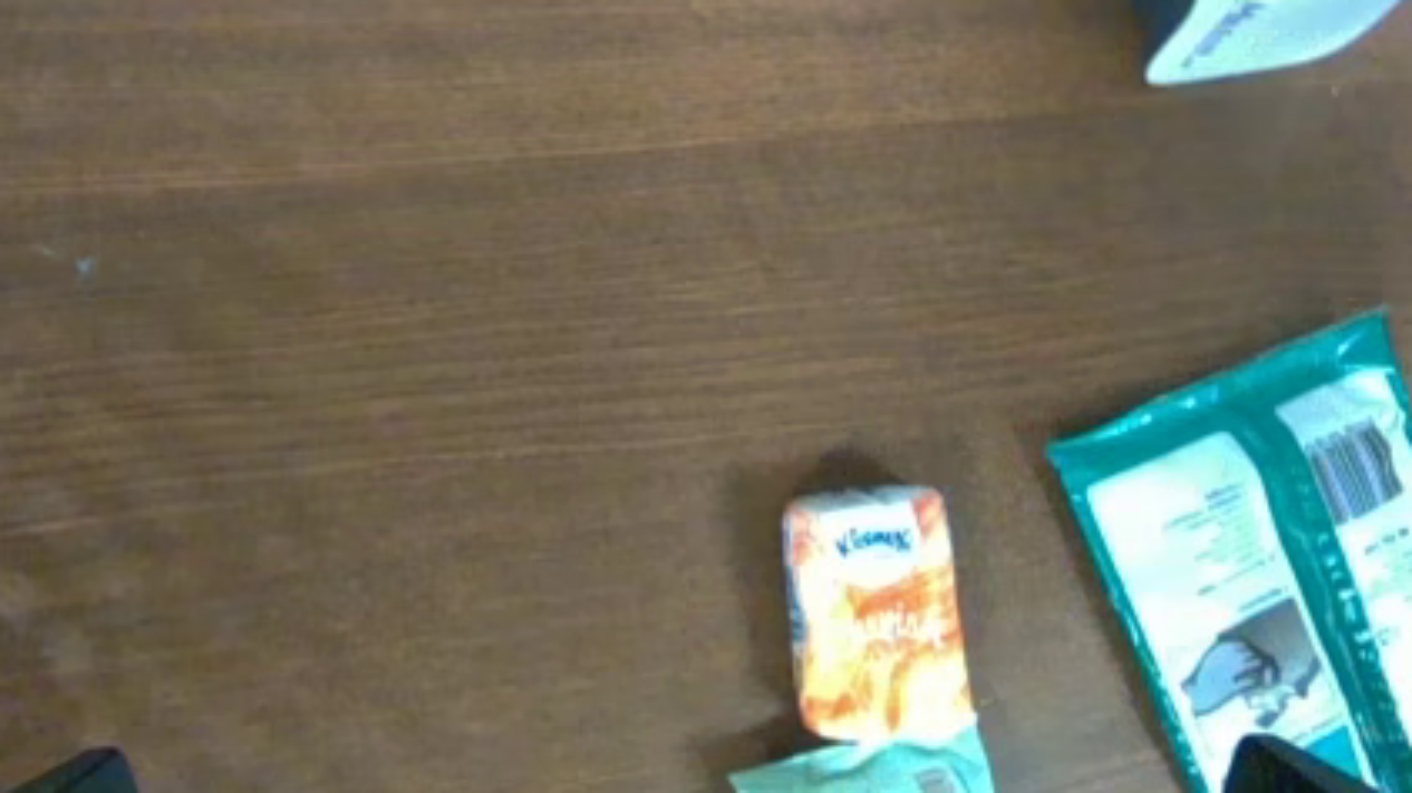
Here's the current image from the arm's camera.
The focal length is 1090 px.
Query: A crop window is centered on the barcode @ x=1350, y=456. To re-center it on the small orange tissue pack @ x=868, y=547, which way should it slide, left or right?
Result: Left
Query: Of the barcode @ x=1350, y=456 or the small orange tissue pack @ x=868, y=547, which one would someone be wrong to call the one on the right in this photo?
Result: The small orange tissue pack
